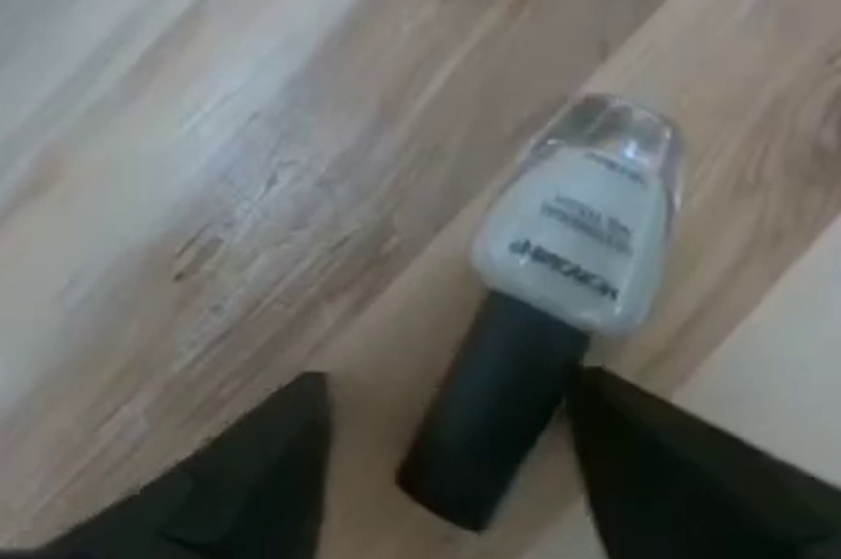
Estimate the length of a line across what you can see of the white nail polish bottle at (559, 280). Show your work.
Real size ≈ 6.6 cm
Endpoints: (441, 516), (645, 109)
Size in the image = √((645 − 441)² + (516 − 109)²) = 455 px
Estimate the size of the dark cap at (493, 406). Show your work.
Real size ≈ 3.2 cm
Endpoints: (439, 513), (542, 312)
Size in the image = √((542 − 439)² + (513 − 312)²) = 226 px
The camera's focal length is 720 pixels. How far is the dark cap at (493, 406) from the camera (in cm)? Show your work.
Depth = focal length × real size / size in the image = 720 × 3.2 / 226 = 10.2 cm
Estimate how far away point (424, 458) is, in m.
0.101
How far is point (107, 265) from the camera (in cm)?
10.7
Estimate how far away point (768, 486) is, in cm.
6.8
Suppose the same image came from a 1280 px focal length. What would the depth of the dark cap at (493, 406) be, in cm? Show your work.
Depth = focal length × real size / size in the image = 1280 × 3.2 / 226 = 18.1 cm
